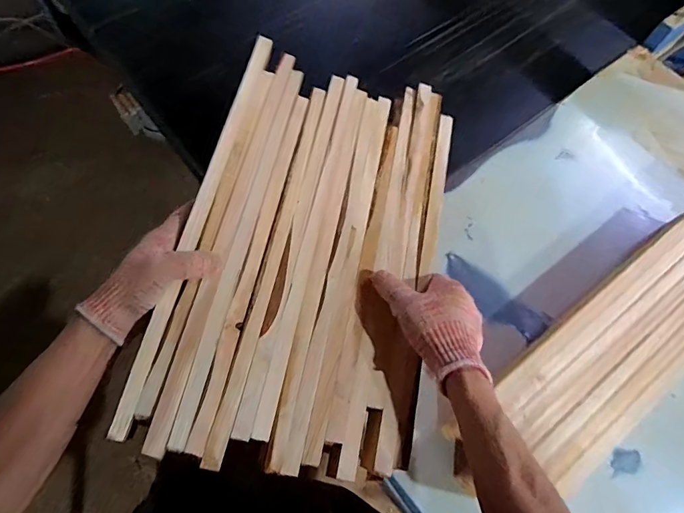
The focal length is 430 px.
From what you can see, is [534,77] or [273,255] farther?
[534,77]

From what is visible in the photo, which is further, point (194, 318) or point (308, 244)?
point (308, 244)

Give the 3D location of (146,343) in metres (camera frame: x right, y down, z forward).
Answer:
(-0.195, 0.086, 0.421)

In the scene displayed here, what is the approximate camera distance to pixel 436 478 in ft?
1.758

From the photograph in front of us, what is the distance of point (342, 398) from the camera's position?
0.449 metres

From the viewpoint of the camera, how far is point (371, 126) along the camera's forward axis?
59.6 cm

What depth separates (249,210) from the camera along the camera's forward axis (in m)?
0.506

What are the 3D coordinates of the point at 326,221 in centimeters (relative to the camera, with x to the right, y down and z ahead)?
(-1.9, -4.3, 52.7)

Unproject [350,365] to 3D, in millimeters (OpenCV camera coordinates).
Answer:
(8, 117, 464)

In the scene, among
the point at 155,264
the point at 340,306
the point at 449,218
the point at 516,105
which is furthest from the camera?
the point at 516,105

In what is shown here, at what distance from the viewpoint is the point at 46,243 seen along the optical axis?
1.681m

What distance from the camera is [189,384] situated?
41.8 centimetres

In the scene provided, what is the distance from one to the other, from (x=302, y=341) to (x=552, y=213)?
478mm

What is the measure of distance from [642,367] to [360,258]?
14.70 inches

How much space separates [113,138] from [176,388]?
5.407 feet

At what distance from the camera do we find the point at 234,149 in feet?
1.726

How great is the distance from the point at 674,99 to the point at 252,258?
0.829 m

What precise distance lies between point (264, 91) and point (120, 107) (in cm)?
77.7

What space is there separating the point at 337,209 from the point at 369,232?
4.9 centimetres

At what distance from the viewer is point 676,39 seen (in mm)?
910

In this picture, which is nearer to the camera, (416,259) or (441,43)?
(416,259)

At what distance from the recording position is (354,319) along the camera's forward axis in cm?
48.4

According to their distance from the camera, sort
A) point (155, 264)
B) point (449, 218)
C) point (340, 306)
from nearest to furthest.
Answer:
point (155, 264), point (340, 306), point (449, 218)
